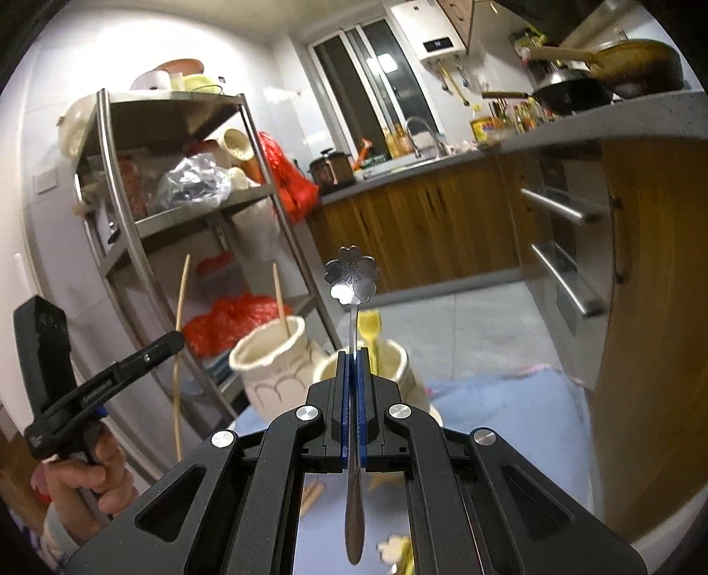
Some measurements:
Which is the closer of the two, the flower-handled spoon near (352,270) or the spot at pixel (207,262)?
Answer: flower-handled spoon near (352,270)
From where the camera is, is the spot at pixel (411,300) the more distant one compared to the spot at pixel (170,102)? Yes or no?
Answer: Yes
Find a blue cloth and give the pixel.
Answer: (509,420)
